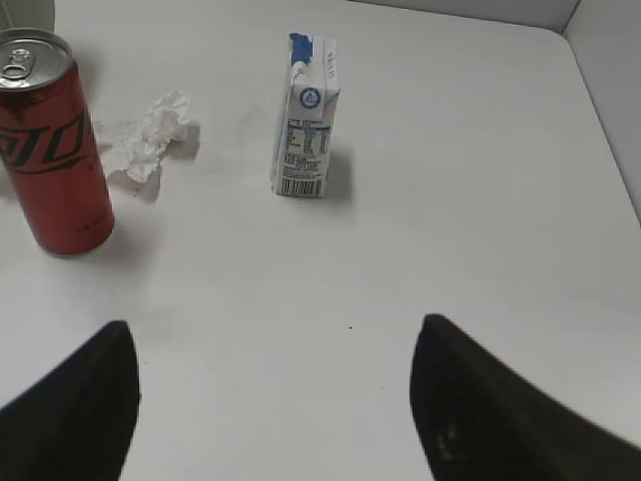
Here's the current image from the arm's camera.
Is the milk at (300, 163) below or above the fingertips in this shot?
above
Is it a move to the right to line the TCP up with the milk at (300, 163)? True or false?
true
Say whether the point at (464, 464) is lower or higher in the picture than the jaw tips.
lower
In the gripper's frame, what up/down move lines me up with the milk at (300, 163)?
down by 1.4 in
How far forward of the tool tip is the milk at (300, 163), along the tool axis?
~11.5 in
